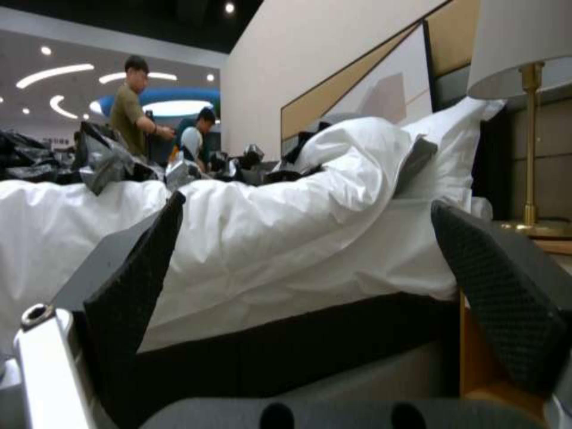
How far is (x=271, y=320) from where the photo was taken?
0.643m

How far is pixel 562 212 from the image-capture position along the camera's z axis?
0.850 m

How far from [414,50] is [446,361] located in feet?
3.042

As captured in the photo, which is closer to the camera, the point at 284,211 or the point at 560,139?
the point at 284,211

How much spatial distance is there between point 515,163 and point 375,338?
0.666 metres

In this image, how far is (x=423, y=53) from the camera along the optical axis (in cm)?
117.2

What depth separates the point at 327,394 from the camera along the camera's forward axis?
0.689 meters

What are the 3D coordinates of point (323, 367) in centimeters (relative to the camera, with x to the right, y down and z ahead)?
(9.8, 27.3, 71.1)

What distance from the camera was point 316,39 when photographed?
6.657 feet

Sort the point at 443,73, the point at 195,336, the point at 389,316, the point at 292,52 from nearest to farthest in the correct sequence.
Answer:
the point at 195,336, the point at 389,316, the point at 443,73, the point at 292,52

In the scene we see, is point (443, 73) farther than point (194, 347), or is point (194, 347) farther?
point (443, 73)

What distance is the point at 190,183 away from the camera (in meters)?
0.602

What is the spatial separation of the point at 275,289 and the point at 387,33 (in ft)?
4.222

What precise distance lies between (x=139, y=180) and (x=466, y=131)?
3.252 feet

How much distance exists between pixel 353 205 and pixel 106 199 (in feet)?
1.642

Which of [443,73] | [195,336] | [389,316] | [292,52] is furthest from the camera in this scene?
[292,52]

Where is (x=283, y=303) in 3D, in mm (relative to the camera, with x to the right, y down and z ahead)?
(1, 138, 631)

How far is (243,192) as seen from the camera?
61.8 centimetres

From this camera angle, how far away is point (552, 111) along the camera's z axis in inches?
33.84

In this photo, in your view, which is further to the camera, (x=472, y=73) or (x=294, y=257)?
(x=472, y=73)

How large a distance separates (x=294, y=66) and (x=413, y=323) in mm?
1894

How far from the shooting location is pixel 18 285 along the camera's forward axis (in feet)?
1.370

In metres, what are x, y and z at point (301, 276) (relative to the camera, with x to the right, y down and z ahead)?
(0.040, 0.094, 0.629)
